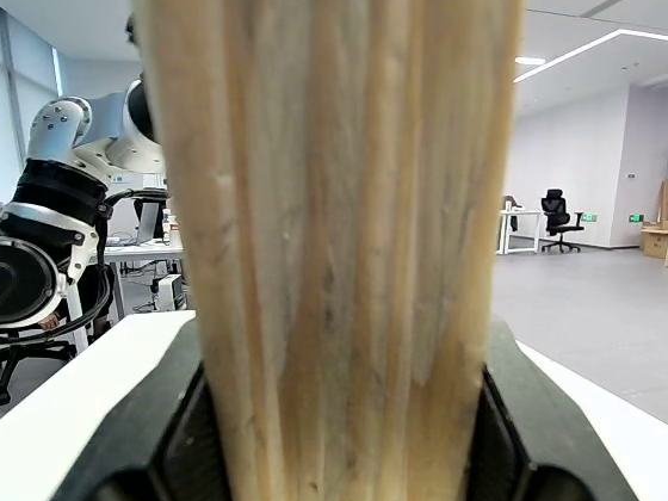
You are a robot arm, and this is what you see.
(1) what is distance of pixel (585, 428) to the camera
(Unit: cm) No need to be exact. Tell me briefly.
Solution: The depth at pixel (585, 428) is 5 centimetres.
(2) Nearer to camera: pixel (441, 465), or pixel (86, 208)? Answer in a sentence.
Solution: Comparing how far pixel (441, 465) and pixel (86, 208) are from the camera, the nearer is pixel (441, 465).
(3) Measure pixel (32, 444) to pixel (585, 428), straight line. (Unit: cm) No need to be exact. Answer in a sentence.
Solution: Measured point to point, pixel (32, 444) and pixel (585, 428) are 51 centimetres apart.
(4) Pixel (32, 444) farther than pixel (469, 396) by (cm)? No need to be exact. Answer in a sentence.
Solution: How much farther pixel (32, 444) is than pixel (469, 396) from the camera: 31 centimetres.
(5) Please tell me the depth of pixel (458, 488) as seen from the camera. (Unit: cm) No need to be exact. Tell me briefly.
Solution: Measured from the camera, pixel (458, 488) is 6 centimetres away.
(6) What is the depth value of pixel (29, 221) (cm)? No need to be exact. Tell me briefly.
Solution: From the lens, pixel (29, 221) is about 29 centimetres away.
